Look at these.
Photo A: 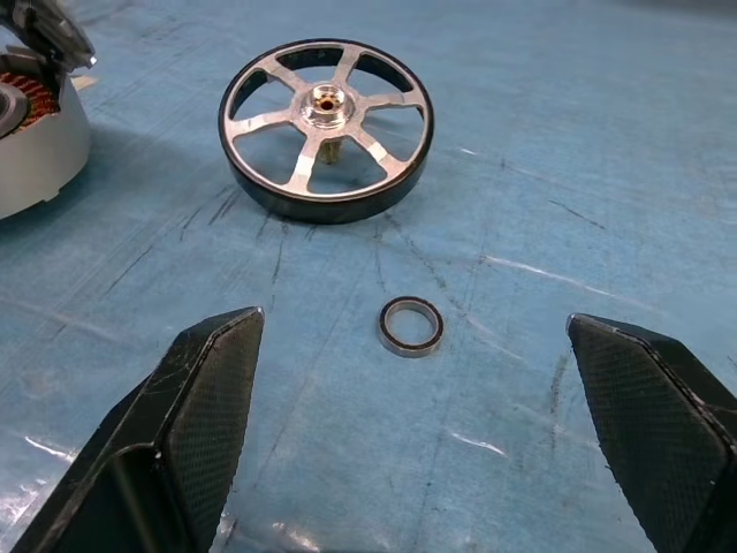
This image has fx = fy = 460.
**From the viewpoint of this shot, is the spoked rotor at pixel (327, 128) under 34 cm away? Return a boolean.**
true

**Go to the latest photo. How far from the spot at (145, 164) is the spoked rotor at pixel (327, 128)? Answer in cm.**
about 8.5 cm

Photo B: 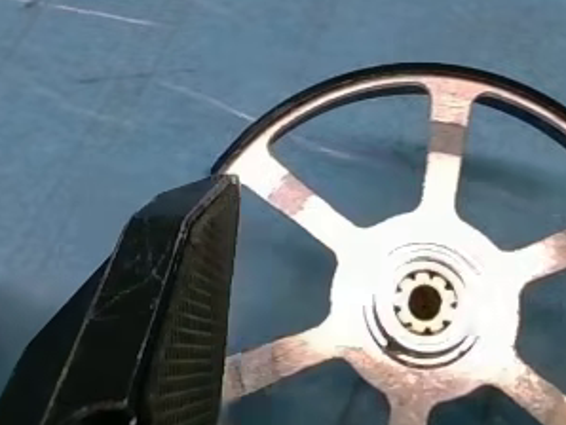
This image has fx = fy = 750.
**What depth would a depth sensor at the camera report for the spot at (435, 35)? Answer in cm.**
about 18.3 cm

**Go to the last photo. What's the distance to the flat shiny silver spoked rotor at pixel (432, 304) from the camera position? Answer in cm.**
about 11.6 cm

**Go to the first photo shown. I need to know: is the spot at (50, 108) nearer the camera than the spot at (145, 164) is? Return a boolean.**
true

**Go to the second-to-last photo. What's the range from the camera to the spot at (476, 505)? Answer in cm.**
about 11.4 cm

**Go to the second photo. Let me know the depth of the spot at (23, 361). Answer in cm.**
about 7.1 cm

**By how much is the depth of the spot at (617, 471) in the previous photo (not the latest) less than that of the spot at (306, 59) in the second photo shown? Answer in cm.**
10.0 cm

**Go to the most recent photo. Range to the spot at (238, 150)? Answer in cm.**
about 12.6 cm

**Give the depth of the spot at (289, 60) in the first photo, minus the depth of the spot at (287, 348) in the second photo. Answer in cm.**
8.1 cm

